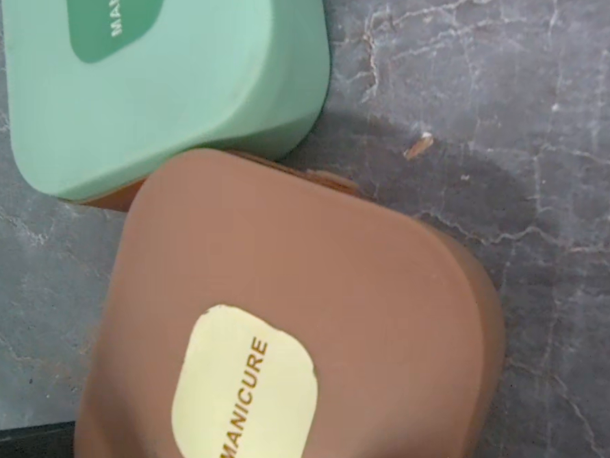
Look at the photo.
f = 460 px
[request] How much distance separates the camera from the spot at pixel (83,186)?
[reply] Approx. 15.7 centimeters.
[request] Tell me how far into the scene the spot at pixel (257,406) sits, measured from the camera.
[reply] Approx. 11.3 centimeters.
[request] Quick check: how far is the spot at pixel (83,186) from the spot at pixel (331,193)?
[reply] Approx. 8.7 centimeters.
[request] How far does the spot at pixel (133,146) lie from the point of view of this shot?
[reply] Approx. 14.5 centimeters.
